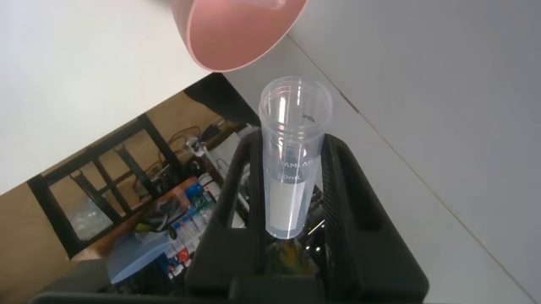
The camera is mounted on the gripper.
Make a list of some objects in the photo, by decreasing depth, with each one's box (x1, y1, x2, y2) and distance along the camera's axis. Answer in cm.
black metal frame: [28, 114, 185, 258], 76.6 cm
pink cup: [172, 0, 308, 72], 30.5 cm

